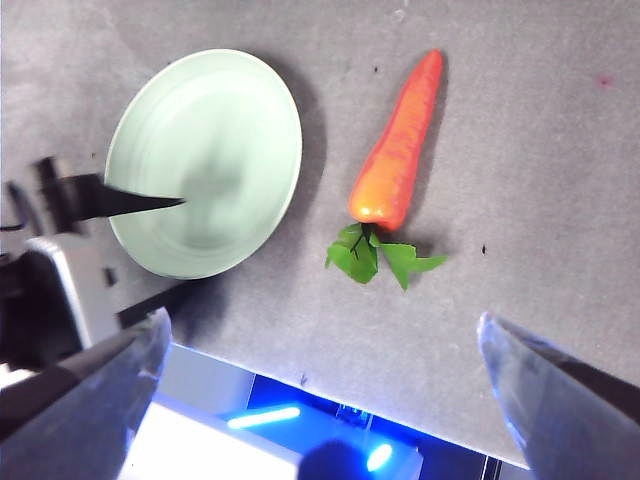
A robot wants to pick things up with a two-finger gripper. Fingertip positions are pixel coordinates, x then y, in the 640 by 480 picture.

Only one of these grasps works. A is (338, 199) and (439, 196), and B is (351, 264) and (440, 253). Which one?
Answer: A

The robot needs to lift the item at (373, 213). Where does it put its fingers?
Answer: [[352, 175], [438, 165]]

